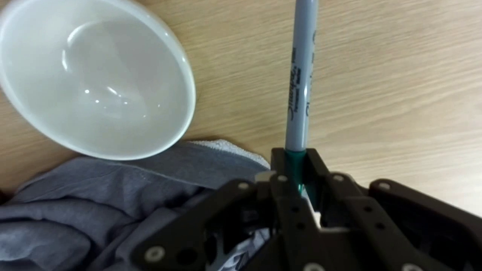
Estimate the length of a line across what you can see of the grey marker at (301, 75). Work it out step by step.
Actual size ≈ 1.1 cm
Edge pixels: (290, 74), (312, 76)
Apparent size = √((312 − 290)² + (76 − 74)²) = 22 px
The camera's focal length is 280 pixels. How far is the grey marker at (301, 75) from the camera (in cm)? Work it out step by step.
Depth = focal length × actual size / apparent size = 280 × 1.1 / 22 = 14.0 cm
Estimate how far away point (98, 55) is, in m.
0.219
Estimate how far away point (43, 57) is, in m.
0.196
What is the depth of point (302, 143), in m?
0.156
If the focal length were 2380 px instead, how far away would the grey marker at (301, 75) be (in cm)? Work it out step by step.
Depth = focal length × actual size / apparent size = 2380 × 1.1 / 22 = 119.0 cm
